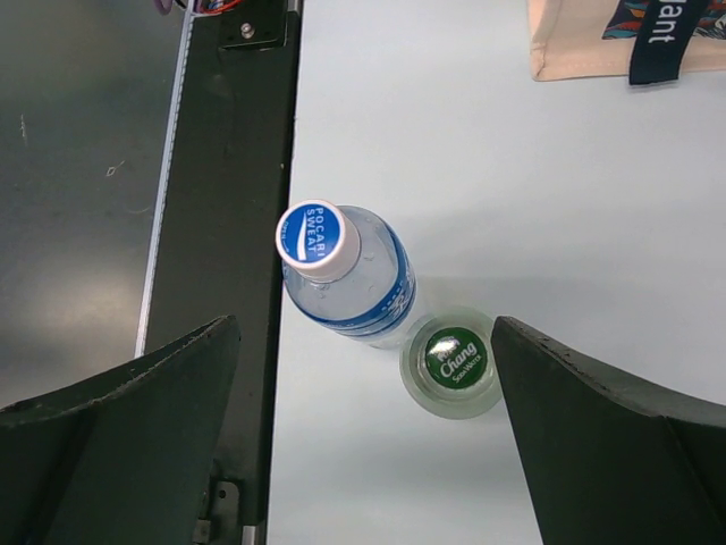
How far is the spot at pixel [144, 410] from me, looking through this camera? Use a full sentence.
The spot at pixel [144, 410] lies at roughly 8.8 centimeters from the camera.
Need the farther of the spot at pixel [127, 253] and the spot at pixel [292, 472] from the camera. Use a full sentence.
In this photo, of the spot at pixel [127, 253] and the spot at pixel [292, 472], the more distant one is the spot at pixel [127, 253].
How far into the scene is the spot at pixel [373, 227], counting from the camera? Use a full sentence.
The estimated depth of the spot at pixel [373, 227] from the camera is 20.9 centimeters.
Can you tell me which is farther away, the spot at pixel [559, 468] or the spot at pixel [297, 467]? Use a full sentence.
Given the spot at pixel [559, 468] and the spot at pixel [297, 467], the farther one from the lens is the spot at pixel [297, 467].
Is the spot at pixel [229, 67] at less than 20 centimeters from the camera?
No
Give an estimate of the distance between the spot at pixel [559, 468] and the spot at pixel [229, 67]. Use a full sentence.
The distance separating the spot at pixel [559, 468] and the spot at pixel [229, 67] is roughly 47.5 centimeters.
